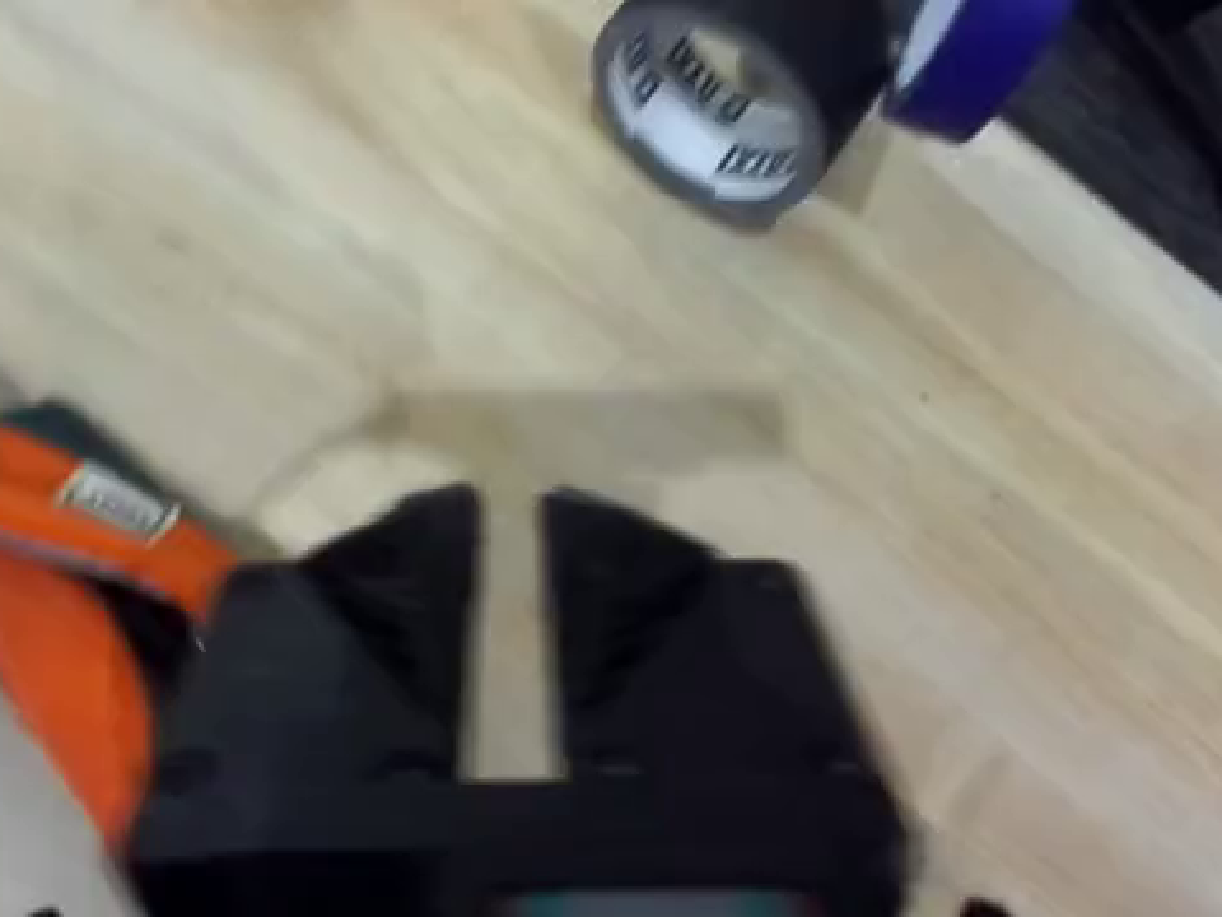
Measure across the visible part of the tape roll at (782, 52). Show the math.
Physical size ≈ 9.5 cm
Edge pixels: (604, 113), (864, 113)
Size in the image = 864 - 604 = 260 px
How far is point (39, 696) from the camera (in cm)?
30.1
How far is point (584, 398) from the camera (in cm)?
38.6
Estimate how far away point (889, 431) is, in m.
0.40
